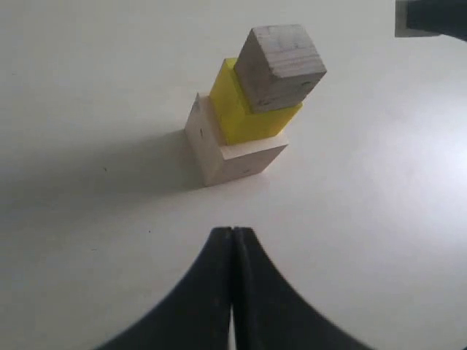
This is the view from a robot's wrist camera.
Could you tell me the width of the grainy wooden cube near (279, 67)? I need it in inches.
About 2.6 inches across.
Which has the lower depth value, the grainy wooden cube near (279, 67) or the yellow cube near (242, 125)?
The grainy wooden cube is closer.
